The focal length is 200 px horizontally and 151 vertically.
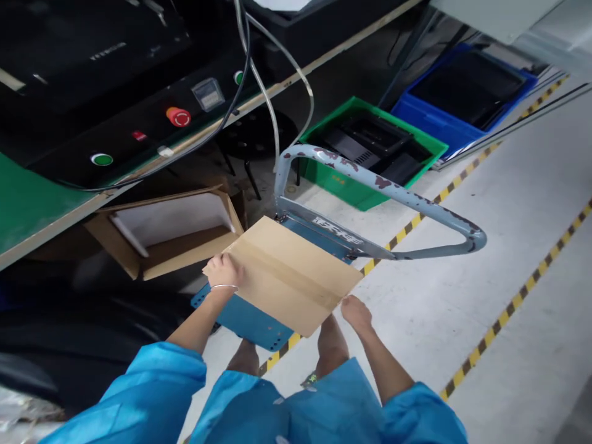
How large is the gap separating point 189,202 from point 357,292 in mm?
1051

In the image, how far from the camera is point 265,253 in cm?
55.3

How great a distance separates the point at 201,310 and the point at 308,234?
0.647 metres

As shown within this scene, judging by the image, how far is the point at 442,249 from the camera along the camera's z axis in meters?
0.391

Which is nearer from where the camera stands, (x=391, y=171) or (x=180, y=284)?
(x=391, y=171)

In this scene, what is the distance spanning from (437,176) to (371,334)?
1324 millimetres

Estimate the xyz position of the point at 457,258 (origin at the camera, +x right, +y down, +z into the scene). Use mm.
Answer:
(987, 295, 1190)

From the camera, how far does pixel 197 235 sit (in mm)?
977

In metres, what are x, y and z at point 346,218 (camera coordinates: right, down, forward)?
(0.307, -0.026, 1.194)

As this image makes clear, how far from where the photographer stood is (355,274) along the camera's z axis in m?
0.536

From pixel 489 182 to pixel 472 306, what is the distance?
1034mm

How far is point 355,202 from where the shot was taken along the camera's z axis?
1152 mm

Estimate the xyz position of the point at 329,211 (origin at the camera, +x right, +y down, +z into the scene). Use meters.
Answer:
(0.206, -0.084, 1.195)

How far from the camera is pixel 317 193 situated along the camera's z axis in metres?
1.184

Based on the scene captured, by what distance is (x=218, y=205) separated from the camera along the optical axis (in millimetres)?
957

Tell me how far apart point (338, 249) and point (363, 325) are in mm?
514

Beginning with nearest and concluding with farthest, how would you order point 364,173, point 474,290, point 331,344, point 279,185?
point 364,173, point 279,185, point 331,344, point 474,290

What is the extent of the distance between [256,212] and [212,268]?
0.702 meters

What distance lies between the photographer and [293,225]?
0.935 meters

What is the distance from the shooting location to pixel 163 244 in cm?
88.2

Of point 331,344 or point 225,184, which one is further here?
point 225,184

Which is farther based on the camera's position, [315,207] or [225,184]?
[315,207]

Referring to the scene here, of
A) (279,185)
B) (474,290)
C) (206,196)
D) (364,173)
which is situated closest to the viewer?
(364,173)
